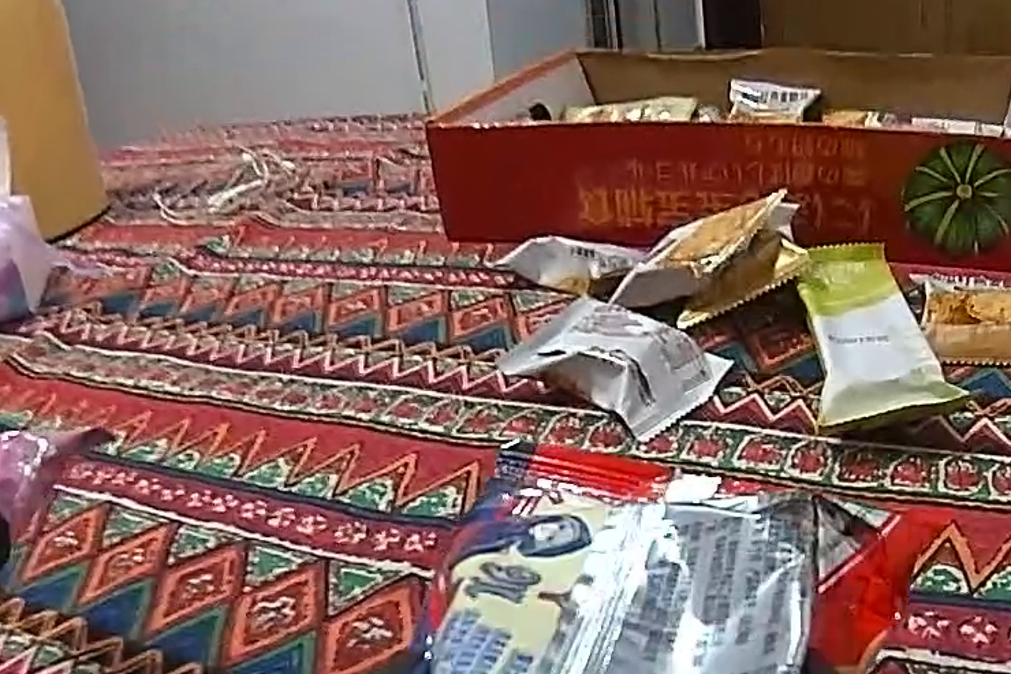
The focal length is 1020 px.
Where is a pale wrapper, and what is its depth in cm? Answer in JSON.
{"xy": [630, 364], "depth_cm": 37.7}
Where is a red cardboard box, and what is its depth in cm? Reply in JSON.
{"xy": [933, 197], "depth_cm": 46.5}
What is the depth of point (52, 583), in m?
0.317
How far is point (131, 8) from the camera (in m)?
3.191
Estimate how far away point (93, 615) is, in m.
0.299
